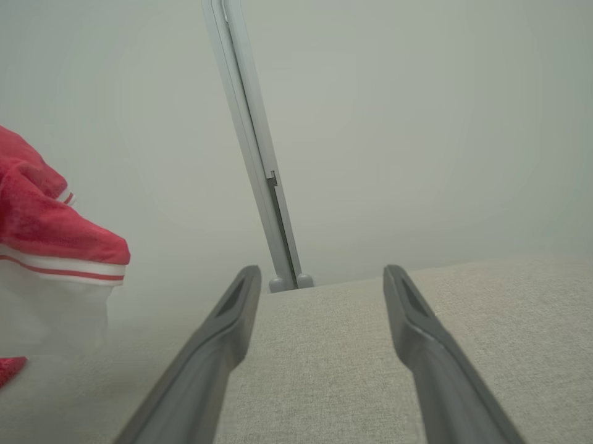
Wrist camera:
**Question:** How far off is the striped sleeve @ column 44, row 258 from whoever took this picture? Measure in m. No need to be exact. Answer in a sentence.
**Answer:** Its depth is about 0.20 m.

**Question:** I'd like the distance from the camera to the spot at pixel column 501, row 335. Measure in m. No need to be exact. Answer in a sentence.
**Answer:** The depth is 0.26 m.

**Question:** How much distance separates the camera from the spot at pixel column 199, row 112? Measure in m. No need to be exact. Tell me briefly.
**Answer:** About 0.67 m from the camera.

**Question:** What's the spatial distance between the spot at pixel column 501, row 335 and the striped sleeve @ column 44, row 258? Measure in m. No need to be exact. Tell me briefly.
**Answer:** ~0.36 m

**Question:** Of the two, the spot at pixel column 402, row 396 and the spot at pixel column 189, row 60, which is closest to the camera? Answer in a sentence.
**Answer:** The spot at pixel column 402, row 396 is closest.

